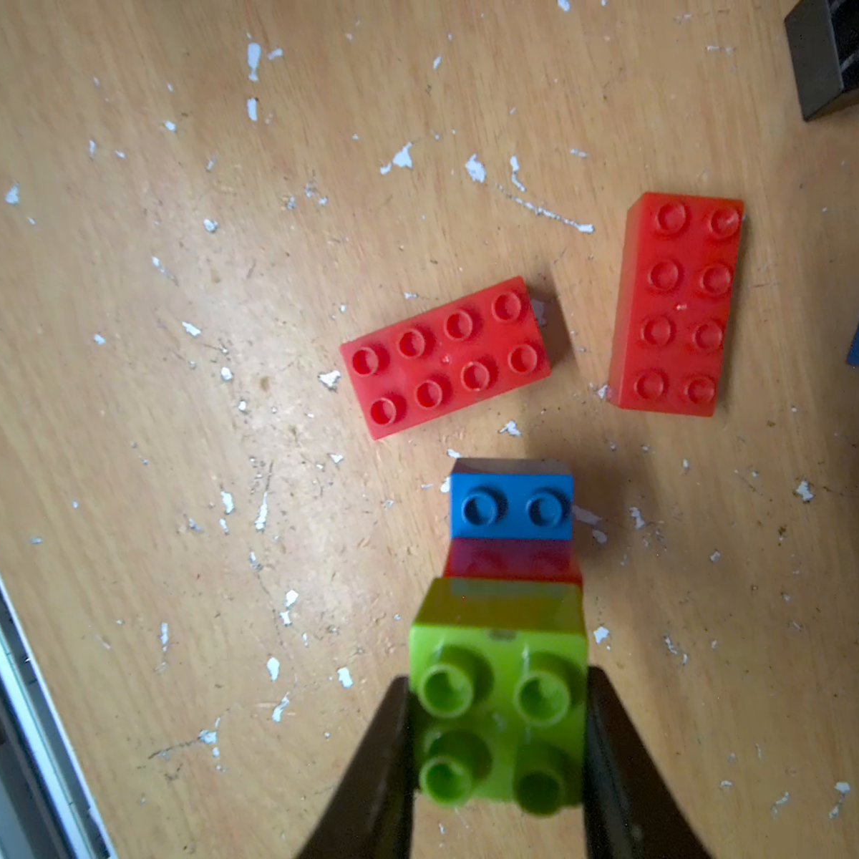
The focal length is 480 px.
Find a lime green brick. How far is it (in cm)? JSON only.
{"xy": [498, 636], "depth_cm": 8.0}
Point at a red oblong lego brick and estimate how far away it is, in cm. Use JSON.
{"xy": [460, 353], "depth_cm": 15.5}
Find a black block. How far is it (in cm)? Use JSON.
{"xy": [856, 43], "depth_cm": 13.8}
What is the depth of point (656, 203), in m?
0.144
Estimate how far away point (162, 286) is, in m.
0.175
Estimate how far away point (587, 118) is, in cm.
16.2
